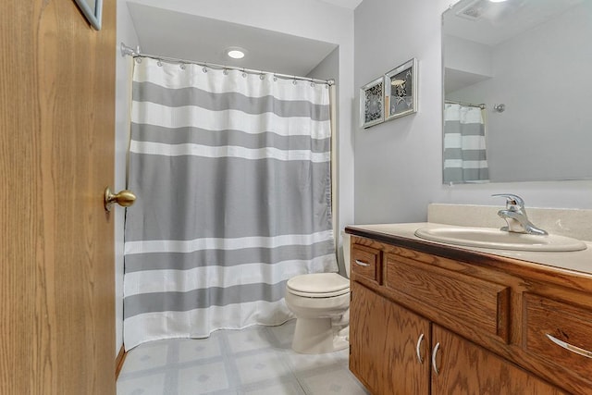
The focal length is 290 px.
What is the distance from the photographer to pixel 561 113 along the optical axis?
1.07 meters

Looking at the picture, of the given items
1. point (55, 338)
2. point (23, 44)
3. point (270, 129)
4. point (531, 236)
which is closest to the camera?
point (23, 44)

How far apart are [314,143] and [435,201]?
3.38 ft

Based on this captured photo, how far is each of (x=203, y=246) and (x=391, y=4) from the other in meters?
2.06

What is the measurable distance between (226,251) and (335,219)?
879 mm

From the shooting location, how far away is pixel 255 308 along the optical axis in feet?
6.89

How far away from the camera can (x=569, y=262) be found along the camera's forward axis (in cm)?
65

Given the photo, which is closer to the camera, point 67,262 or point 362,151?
point 67,262

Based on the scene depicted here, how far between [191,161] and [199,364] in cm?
122

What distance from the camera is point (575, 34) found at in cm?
103

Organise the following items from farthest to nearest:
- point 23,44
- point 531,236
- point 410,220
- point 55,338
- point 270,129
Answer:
point 270,129
point 410,220
point 531,236
point 55,338
point 23,44

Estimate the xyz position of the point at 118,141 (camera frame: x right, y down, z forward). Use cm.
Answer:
(-102, -32, 166)

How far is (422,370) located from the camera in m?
0.94

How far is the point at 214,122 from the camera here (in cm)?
201

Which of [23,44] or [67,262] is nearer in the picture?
[23,44]

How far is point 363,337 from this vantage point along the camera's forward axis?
1248 mm

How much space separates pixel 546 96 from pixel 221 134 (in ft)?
5.75

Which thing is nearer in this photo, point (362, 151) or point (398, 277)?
point (398, 277)

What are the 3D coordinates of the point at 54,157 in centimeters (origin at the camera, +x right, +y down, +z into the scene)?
(-41, -7, 48)

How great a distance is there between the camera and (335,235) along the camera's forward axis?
90.8 inches

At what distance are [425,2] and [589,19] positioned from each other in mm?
866

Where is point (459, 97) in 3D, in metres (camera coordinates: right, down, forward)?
(0.81, -0.50, 1.43)

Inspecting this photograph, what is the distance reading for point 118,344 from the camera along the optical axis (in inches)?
64.2
